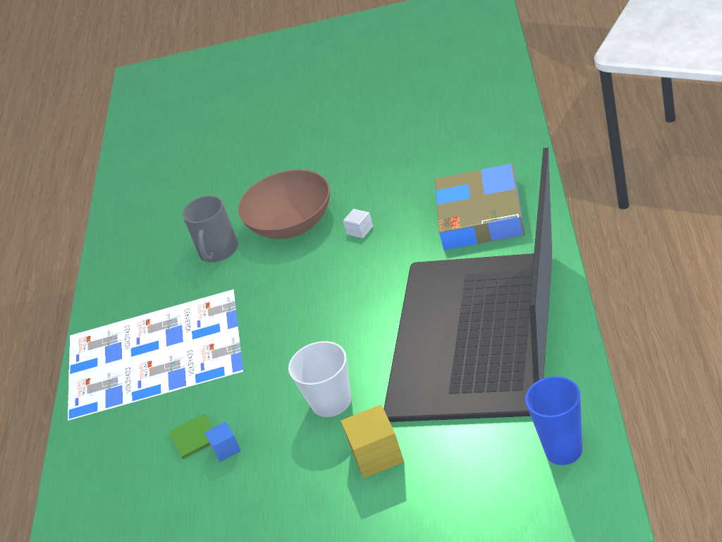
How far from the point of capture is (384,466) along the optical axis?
195.7cm

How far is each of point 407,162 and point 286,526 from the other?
32.71 inches

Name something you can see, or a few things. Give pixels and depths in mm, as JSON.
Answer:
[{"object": "mug", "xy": [210, 229], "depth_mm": 2371}, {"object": "cube", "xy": [357, 223], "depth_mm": 2350}]

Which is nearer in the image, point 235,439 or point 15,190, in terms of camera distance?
point 235,439

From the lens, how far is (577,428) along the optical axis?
1849 millimetres

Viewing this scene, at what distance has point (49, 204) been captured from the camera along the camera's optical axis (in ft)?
13.697

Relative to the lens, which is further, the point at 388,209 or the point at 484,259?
the point at 388,209

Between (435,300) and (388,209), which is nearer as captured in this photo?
(435,300)

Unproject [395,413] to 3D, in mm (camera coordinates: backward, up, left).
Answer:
(-2024, -212, -52)

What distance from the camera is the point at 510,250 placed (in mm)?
2255

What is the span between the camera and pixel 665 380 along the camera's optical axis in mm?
3059

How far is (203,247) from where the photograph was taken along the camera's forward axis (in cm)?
235.4

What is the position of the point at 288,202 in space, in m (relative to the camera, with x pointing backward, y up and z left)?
(-2.486, 0.125, 0.134)

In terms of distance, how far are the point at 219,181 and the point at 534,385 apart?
0.959 m

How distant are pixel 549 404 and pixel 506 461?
10.6cm

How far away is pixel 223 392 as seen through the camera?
85.15 inches

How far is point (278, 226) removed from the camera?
8.025ft

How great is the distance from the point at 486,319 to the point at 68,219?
7.381 feet
